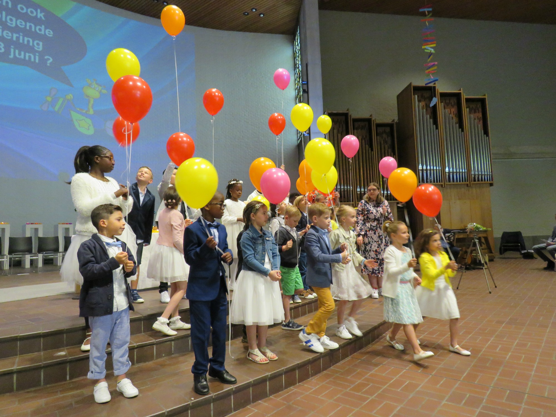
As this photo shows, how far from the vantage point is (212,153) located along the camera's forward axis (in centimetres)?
997

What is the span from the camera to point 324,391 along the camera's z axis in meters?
2.54

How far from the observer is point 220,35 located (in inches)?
395

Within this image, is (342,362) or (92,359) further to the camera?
(342,362)

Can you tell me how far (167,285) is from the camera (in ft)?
12.5

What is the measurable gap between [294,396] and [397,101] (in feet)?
30.5

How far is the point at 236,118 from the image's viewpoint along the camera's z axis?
998cm

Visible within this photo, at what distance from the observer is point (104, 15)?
8.45 m

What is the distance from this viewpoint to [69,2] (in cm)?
799

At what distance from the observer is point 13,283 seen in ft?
17.6

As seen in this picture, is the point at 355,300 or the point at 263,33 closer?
the point at 355,300

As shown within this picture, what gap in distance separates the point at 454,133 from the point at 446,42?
12.5 feet

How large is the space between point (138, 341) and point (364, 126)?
8224 mm

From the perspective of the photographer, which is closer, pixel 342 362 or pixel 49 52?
pixel 342 362

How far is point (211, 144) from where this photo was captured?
984cm

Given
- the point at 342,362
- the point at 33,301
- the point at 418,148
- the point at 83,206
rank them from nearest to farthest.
the point at 83,206
the point at 342,362
the point at 33,301
the point at 418,148

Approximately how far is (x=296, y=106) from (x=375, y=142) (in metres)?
5.47

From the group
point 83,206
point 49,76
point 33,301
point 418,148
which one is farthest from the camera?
point 418,148

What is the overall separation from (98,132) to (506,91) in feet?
38.3

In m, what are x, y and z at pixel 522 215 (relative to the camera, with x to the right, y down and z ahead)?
(7.44, 0.20, 10.98)

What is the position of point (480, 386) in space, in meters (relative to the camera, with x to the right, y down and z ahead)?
(1.41, 1.24, 2.50)

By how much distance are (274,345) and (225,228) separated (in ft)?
4.07

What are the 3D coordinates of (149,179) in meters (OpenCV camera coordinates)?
(-1.26, -0.28, 3.52)
